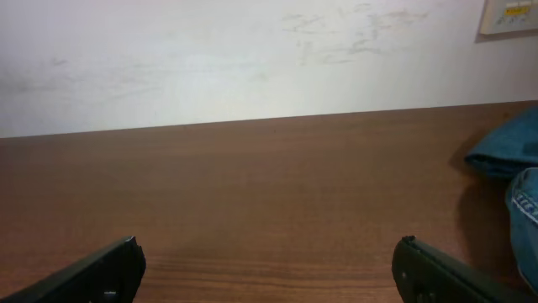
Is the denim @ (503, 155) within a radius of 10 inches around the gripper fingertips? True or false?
False.
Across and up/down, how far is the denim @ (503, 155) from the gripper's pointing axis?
Right: 11.3 inches; down: 2.8 inches.
